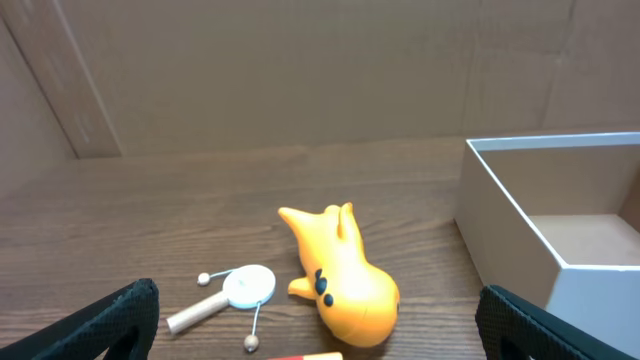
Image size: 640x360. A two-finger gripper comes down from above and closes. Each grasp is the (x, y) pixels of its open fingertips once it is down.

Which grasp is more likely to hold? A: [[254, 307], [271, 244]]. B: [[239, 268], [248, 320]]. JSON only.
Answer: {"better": "B", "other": "blocked"}

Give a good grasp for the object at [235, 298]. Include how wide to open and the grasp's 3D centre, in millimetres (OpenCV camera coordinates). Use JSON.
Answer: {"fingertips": [[207, 295], [223, 324]], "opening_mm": 40, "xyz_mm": [-98, 118, 299]}

